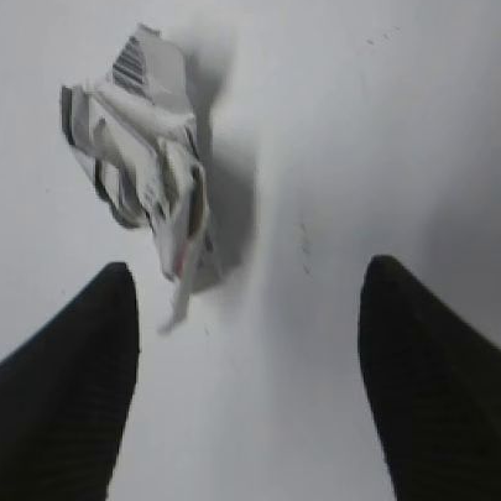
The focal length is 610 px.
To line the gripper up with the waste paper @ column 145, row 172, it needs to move 0.029 meters to the left.
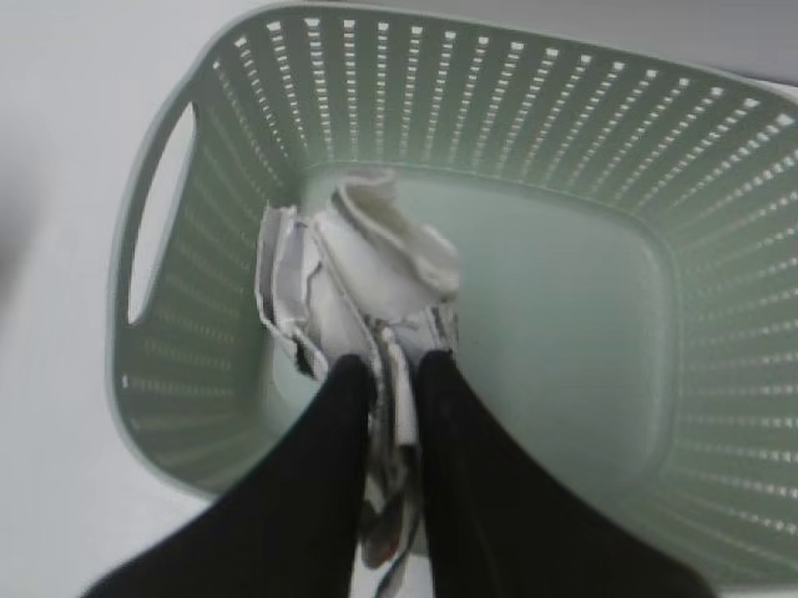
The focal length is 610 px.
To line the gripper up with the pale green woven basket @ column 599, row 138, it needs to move 0.076 meters to the right.
